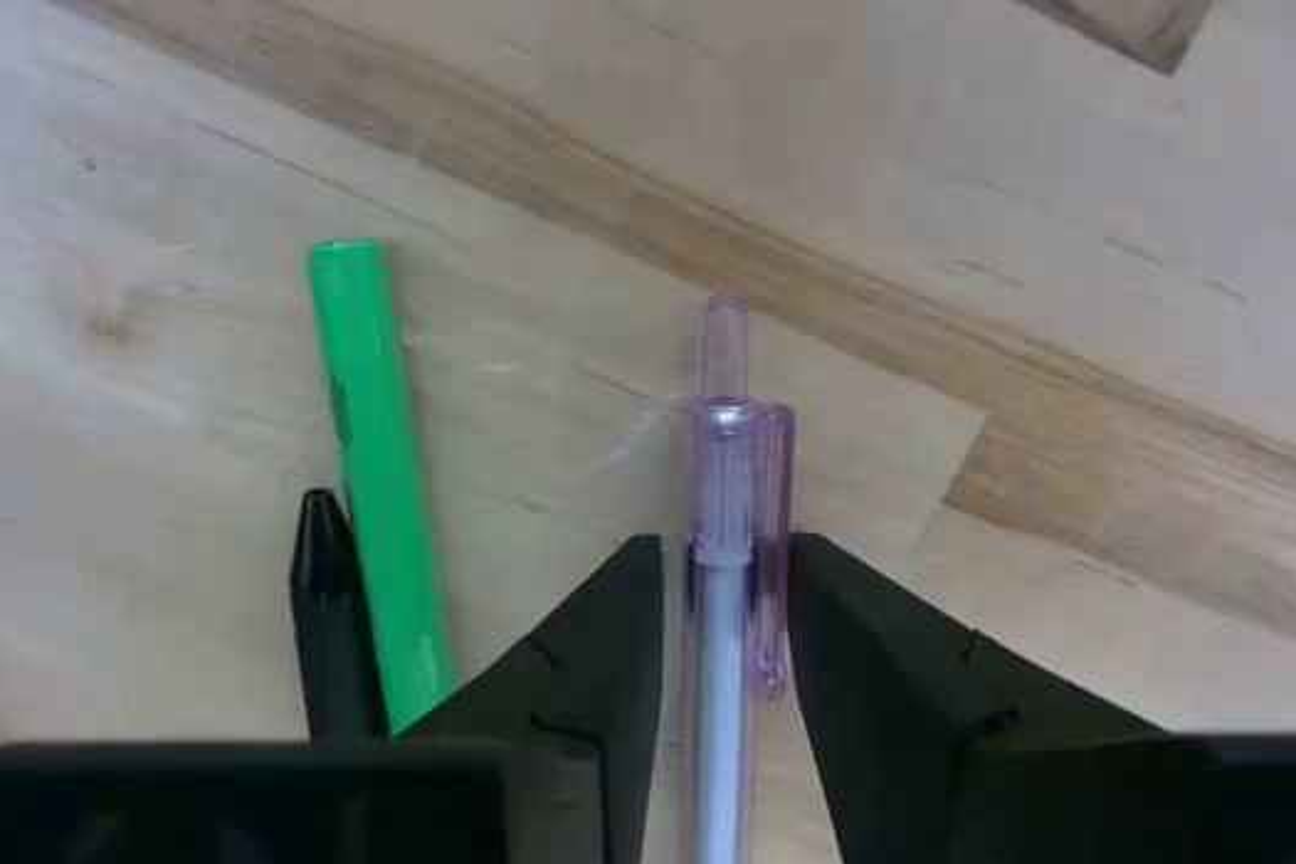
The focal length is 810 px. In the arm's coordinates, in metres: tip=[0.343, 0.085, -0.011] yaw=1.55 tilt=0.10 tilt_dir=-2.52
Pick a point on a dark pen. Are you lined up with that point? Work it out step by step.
Dark pen: at (324, 628)
Going straight down, the gripper lands at: (738, 579)
Gap right in the picture ≈ -0.054 m
Gap up in the picture ≈ -0.005 m
Picture right, in the arm's axes = (cos(yaw), sin(yaw)) = (cos(1.55), sin(1.55)) = (0.021, 1.000)
Picture up, in the arm's axes = (-sin(yaw), cos(yaw)) = (-1.000, 0.021)
Move = gap right * picture right + gap up * picture up = -0.054 * (0.021, 1.000) + (-0.005) * (-1.000, 0.021) = (0.004, -0.054) m
New position = tip + move = (0.343, 0.085) + (0.004, -0.054) = (0.347, 0.031) m
Length of the move = sqrt(0.004^2 + (-0.054)^2) = 0.054 m
Lined up (within 0.02 m)? 0.054 >= 0.02, so no
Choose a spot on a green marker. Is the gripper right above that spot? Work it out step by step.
Green marker: at (383, 470)
Going straight down, the gripper lands at: (738, 579)
Gap right in the picture ≈ -0.045 m
Gap up in the picture ≈ 0.016 m
Picture right, in the arm's axes = (cos(yaw), sin(yaw)) = (cos(1.55), sin(1.55)) = (0.021, 1.000)
Picture up, in the arm's axes = (-sin(yaw), cos(yaw)) = (-1.000, 0.021)
Move = gap right * picture right + gap up * picture up = -0.045 * (0.021, 1.000) + 0.016 * (-1.000, 0.021) = (-0.017, -0.045) m
New position = tip + move = (0.343, 0.085) + (-0.017, -0.045) = (0.326, 0.040) m
Length of the move = sqrt((-0.017)^2 + (-0.045)^2) = 0.048 m
Lined up (within 0.02 m)? 0.048 >= 0.02, so no
